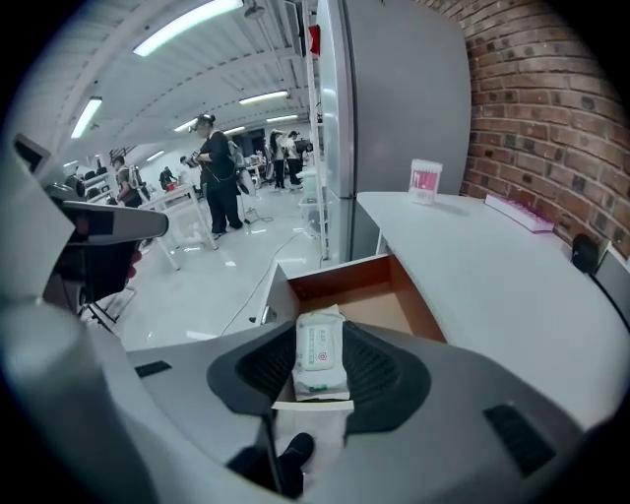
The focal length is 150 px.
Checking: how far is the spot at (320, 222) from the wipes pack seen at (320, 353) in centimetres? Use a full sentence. From the spot at (320, 222) to the wipes pack seen at (320, 353) it is 95.7 centimetres.
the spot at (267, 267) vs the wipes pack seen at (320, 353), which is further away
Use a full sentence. Between the spot at (267, 267) and the wipes pack seen at (320, 353), the object deeper in the scene is the spot at (267, 267).
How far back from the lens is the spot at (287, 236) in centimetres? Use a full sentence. The camera depth at the spot at (287, 236) is 169.8 centimetres.
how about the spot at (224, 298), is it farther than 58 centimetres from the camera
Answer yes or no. yes
